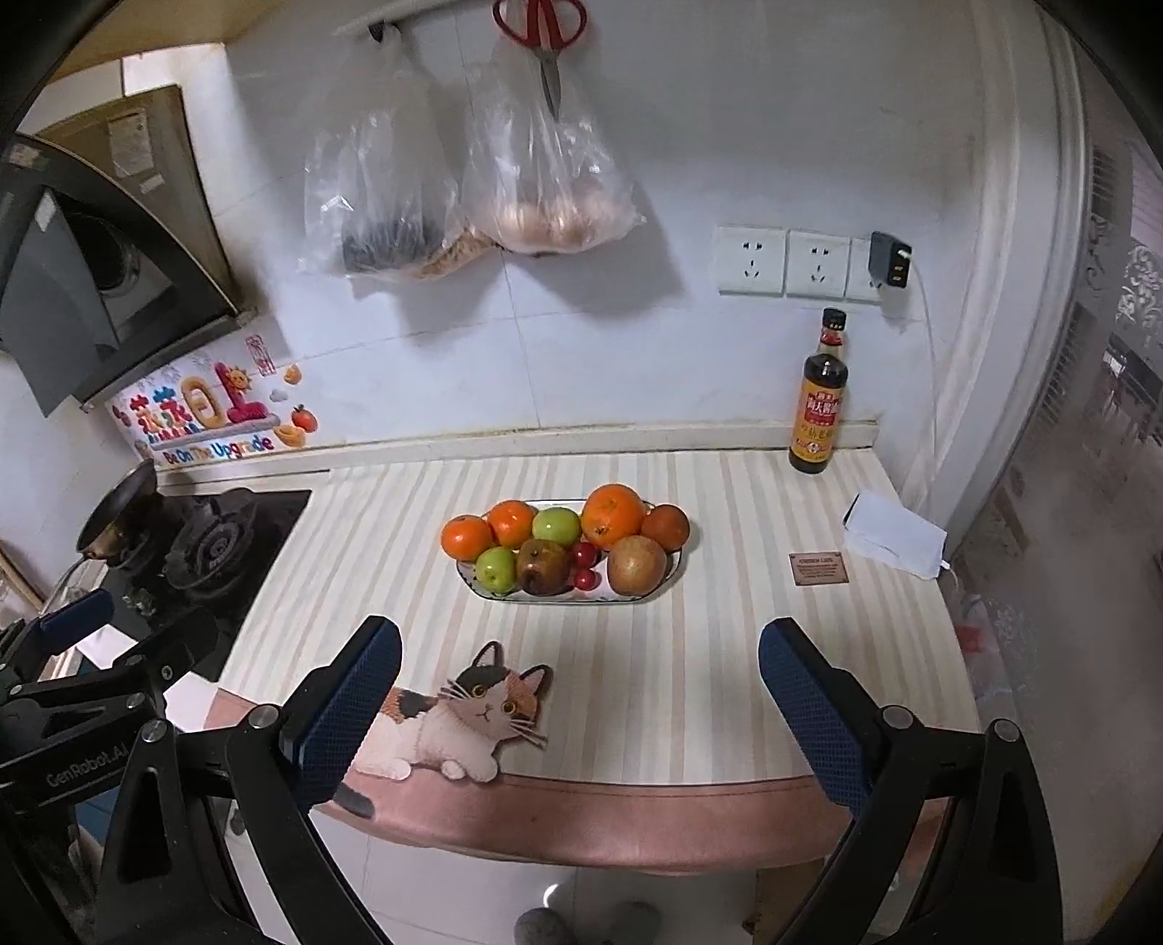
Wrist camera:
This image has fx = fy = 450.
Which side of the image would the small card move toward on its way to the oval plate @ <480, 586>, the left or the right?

left

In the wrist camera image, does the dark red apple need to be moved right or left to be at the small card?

right

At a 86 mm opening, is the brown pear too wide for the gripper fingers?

no

